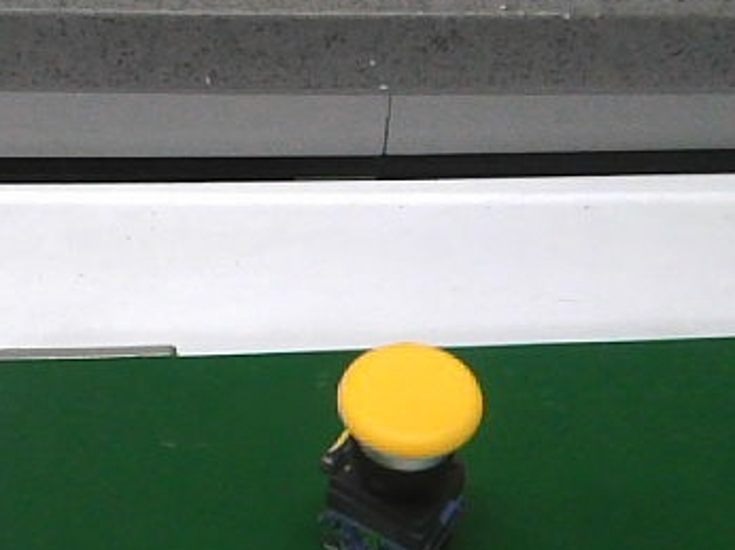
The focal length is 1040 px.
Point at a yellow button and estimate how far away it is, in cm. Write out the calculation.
Location: (411, 398)
Edge pixels: (338, 401), (481, 401)
Size in the image = 481 - 338 = 143 px
Actual size ≈ 3.7 cm
Depth = focal length * actual size / size in the image = 1040 * 3.7 / 143 = 26.9 cm
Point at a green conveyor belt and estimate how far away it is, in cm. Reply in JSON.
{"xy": [130, 502], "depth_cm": 33.9}
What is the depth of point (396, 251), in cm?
51.3
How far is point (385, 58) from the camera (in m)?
0.487
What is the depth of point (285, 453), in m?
0.352
